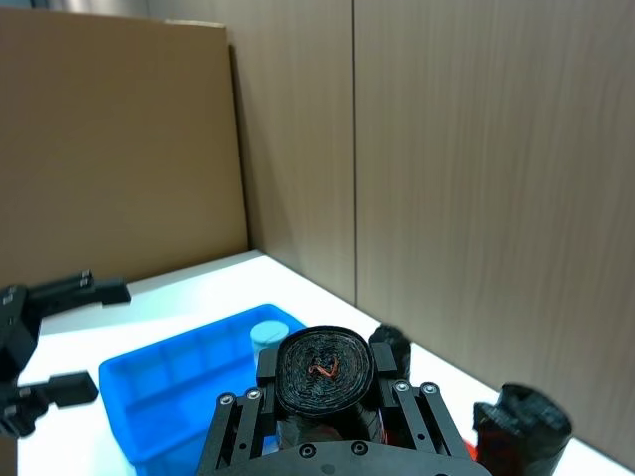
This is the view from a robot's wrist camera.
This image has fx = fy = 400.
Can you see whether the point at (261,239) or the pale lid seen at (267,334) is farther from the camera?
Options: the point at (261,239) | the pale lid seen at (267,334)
the point at (261,239)
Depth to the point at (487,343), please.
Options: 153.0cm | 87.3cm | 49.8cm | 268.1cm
49.8cm
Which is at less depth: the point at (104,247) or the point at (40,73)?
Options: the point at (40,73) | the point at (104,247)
the point at (40,73)
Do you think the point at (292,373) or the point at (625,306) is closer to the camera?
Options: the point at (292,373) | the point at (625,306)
the point at (292,373)
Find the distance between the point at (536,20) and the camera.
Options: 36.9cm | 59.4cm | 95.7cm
36.9cm
